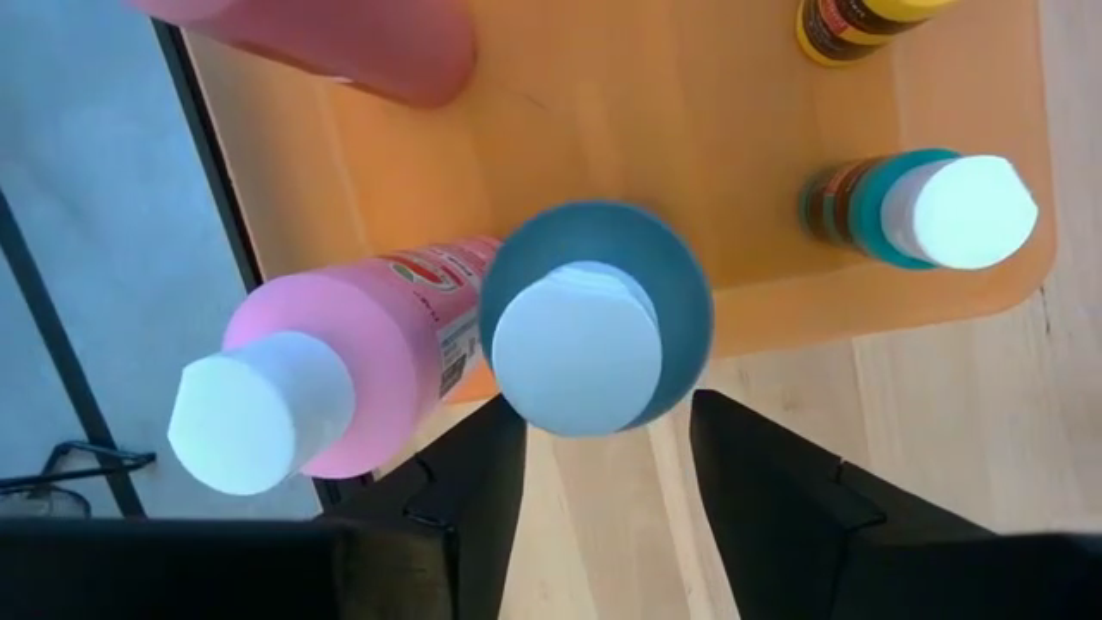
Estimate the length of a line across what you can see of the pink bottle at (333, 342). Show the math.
True span ≈ 4.8 cm
Edge pixels: (319, 271), (361, 473)
Span in pixels = √((361 − 319)² + (473 − 271)²) = 206 px
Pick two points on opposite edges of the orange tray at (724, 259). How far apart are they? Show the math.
True span ≈ 35.0 cm
Edge pixels: (236, 179), (1052, 179)
Span in pixels = 1052 − 236 = 816 px
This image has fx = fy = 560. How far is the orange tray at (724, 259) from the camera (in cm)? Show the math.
Depth = focal length × true span ÷ span in pixels = 560 × 35.0 ÷ 816 = 24.0 cm
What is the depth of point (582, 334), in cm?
8.6
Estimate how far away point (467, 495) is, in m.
0.064
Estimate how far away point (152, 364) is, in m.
1.303
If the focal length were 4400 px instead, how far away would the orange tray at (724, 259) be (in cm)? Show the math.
Depth = focal length × true span ÷ span in pixels = 4400 × 35.0 ÷ 816 = 188.7 cm
